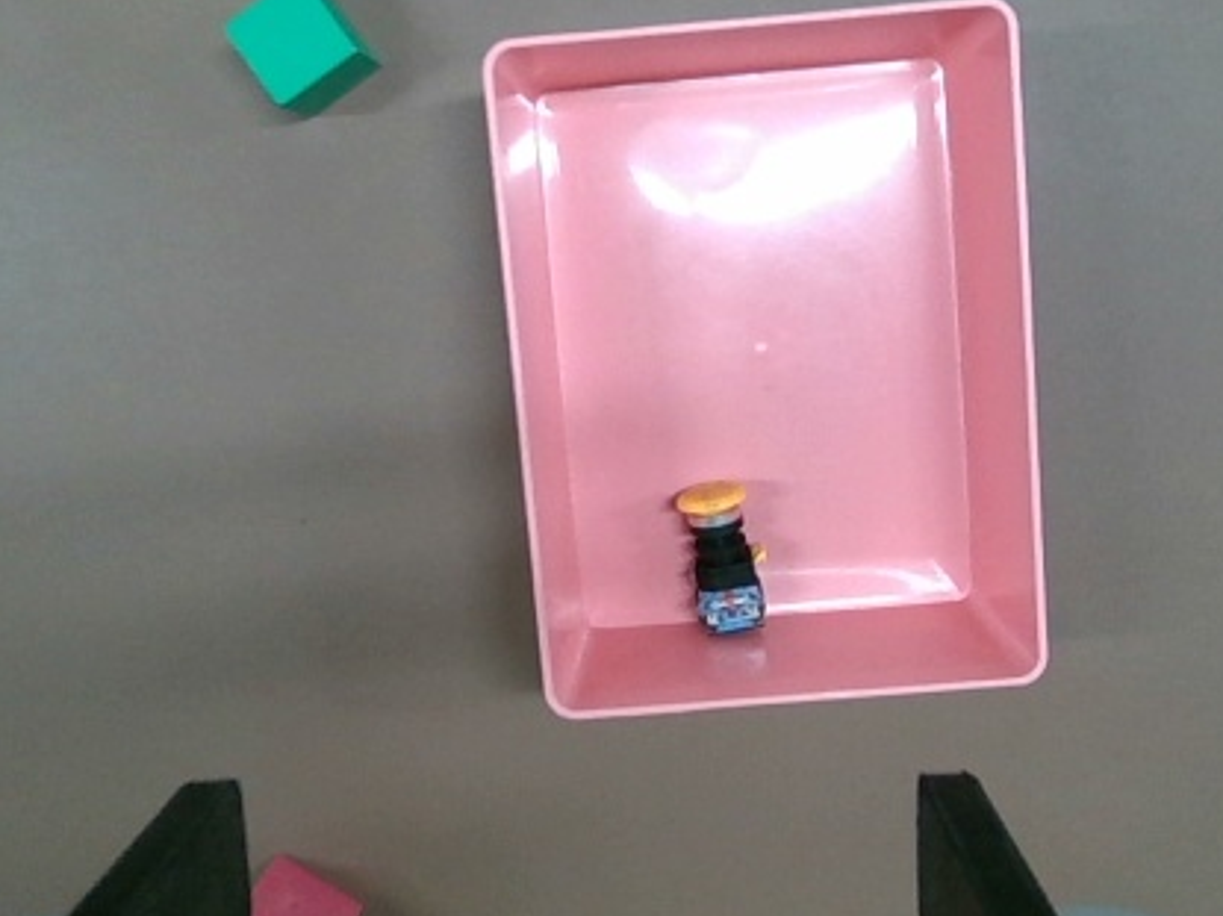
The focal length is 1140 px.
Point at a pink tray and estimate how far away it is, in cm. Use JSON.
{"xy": [764, 263], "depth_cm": 62.0}
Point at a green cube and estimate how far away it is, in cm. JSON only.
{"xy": [302, 48], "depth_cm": 56.4}
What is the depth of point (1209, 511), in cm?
63.2
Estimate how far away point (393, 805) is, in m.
0.66
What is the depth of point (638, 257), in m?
0.62
